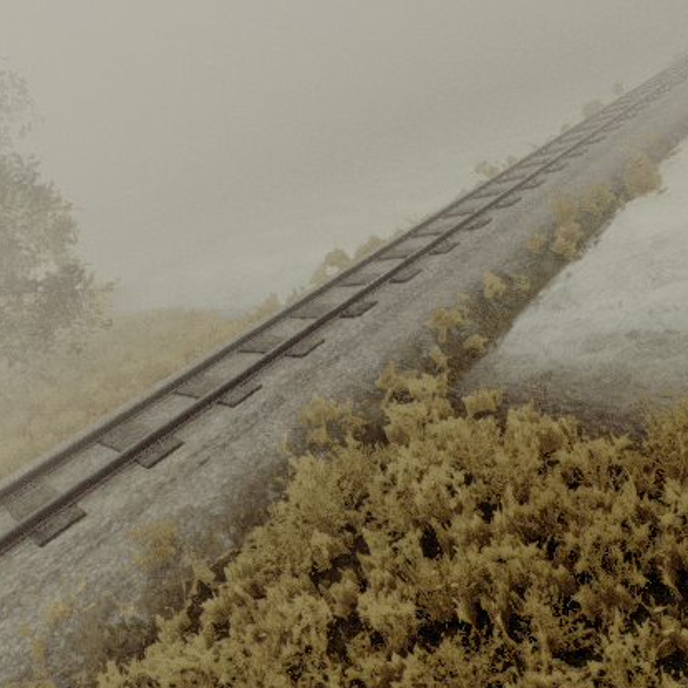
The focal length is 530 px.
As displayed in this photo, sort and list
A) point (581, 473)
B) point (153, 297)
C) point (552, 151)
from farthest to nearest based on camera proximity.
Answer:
point (153, 297)
point (552, 151)
point (581, 473)

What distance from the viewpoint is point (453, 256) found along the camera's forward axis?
10.7m

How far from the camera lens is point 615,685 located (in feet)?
10.9

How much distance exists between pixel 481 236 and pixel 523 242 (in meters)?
1.05

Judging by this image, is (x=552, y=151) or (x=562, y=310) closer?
(x=562, y=310)

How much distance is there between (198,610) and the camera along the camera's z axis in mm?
5305

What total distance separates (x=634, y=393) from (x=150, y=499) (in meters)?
5.85

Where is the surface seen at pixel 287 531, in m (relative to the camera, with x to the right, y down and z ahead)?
(-0.52, 1.77, 5.07)

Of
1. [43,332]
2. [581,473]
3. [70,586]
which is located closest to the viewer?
[581,473]

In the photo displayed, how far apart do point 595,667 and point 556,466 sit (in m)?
2.04

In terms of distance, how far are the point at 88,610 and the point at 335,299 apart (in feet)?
23.1

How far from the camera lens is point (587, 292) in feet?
28.9

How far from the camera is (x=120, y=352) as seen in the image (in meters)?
14.2

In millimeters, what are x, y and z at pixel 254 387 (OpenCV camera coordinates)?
(-1335, 650, 8145)

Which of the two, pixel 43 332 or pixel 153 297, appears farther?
pixel 153 297

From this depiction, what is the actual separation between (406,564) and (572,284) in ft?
22.1

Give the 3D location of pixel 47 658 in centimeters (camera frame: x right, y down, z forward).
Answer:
(-266, 284, 498)

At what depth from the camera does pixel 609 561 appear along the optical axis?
410 cm

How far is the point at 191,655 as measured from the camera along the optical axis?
438 centimetres

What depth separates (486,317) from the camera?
8.65 meters

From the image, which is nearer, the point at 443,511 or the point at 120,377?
the point at 443,511
